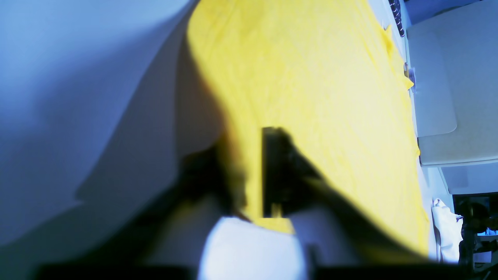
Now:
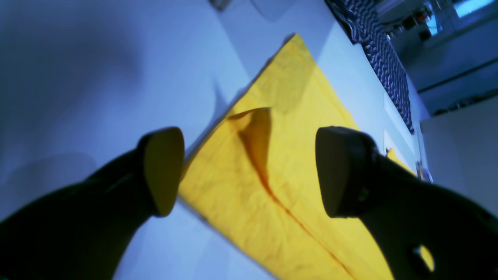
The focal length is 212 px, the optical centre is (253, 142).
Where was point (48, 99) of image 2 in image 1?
out of view
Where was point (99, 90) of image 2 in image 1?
out of view
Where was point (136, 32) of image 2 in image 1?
out of view
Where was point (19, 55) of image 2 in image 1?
out of view
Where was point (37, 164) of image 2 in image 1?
out of view
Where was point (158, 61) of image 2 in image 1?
out of view
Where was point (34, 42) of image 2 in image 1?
out of view
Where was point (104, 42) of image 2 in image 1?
out of view
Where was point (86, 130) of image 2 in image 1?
out of view
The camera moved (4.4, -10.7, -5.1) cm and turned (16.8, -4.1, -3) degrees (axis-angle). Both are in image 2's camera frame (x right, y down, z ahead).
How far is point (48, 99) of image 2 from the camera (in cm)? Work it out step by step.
In image 1: out of view, so can't triangulate
Depth ≈ 15.3 cm
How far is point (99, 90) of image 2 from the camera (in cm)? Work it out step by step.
In image 1: out of view, so can't triangulate
Depth ≈ 17.6 cm
